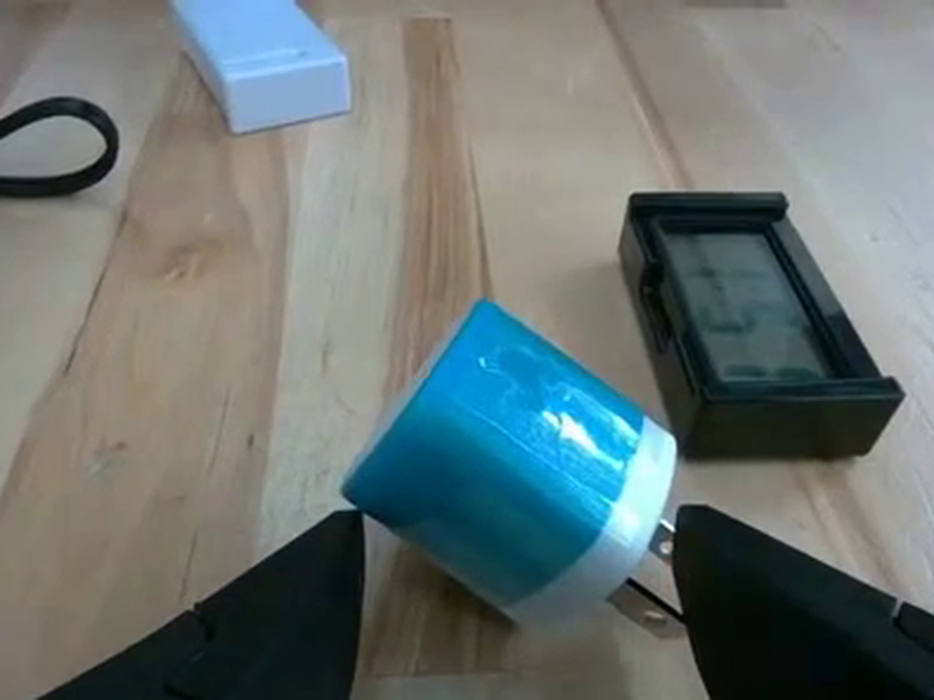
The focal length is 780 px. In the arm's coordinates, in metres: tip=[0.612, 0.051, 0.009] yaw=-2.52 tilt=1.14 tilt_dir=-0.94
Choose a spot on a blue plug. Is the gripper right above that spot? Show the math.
Blue plug: at (511, 493)
Where the gripper would land: (542, 551)
Offset right in the picture ≈ -0.005 m
Offset up in the picture ≈ -0.005 m, ignoring height (the point only appears above the landing spot because of the viewpoint)
Picture right, in the arm's axes = (cos(yaw), sin(yaw)) = (cos(-2.52), sin(-2.52)) = (-0.813, -0.582)
Picture up, in the arm's axes = (-sin(yaw), cos(yaw)) = (0.582, -0.813)
Move = offset right × picture right + offset up × picture up = -0.005 × (-0.813, -0.582) + (-0.005) × (0.582, -0.813) = (0.001, 0.007) m
Goal = tip + move = (0.612, 0.051) + (0.001, 0.007) = (0.613, 0.058) m
Length of the move = √(0.001² + 0.007²) = 0.007 m
Lined up (within 0.02 m)? 0.007 < 0.02, so yes
